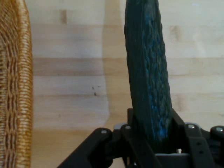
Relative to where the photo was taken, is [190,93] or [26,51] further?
[190,93]

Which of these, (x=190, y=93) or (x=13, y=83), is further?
(x=190, y=93)

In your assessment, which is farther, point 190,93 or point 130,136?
point 190,93

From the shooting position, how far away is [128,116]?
0.523ft

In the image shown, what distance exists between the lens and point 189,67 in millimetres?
283

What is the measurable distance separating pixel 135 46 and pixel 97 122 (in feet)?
0.429

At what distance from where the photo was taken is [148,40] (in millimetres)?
147

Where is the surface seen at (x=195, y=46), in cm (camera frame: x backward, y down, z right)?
(-29.2, -5.2, 11.4)

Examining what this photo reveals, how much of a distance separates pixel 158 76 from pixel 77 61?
148mm

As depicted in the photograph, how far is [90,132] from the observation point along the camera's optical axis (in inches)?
9.77

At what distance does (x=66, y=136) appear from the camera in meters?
0.245

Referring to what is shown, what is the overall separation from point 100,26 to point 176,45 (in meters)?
0.106

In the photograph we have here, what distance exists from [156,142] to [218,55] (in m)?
0.204

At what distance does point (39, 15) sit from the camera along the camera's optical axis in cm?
28.5

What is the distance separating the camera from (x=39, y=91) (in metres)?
0.257

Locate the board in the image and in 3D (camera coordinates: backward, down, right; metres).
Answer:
(70, 69), at (-0.268, -0.018, -0.053)

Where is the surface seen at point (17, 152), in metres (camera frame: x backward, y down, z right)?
(-0.166, 0.054, -0.073)

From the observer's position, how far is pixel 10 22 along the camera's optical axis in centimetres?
25.4

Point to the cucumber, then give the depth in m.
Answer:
(149, 69), 0.146 m
